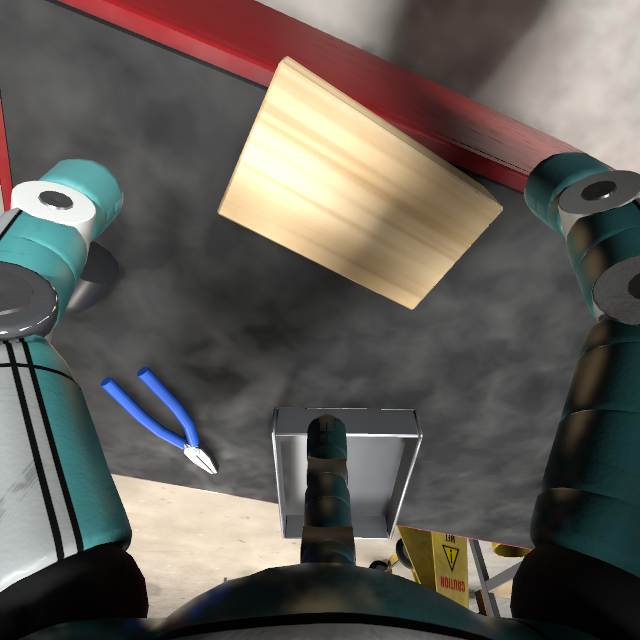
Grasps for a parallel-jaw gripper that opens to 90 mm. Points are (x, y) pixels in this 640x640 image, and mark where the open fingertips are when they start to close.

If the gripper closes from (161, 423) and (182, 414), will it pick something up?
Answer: No

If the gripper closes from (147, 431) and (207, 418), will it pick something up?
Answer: Yes

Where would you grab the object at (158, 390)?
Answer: [[149, 435], [207, 413]]

